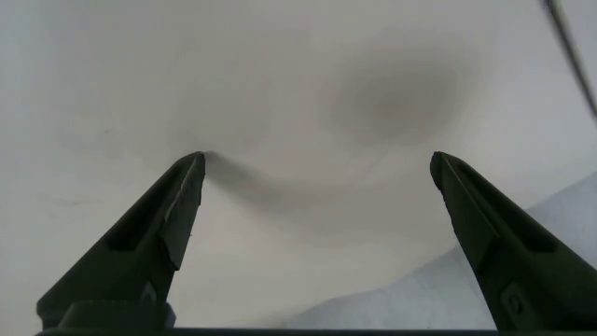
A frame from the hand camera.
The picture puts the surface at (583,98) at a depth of 22 centimetres.
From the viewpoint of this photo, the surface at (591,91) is 21 centimetres away.
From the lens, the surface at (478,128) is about 21 centimetres away.
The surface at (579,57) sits 18 centimetres from the camera.
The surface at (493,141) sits 23 centimetres from the camera.
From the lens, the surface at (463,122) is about 20 centimetres away.
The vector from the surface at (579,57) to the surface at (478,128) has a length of 7 centimetres.
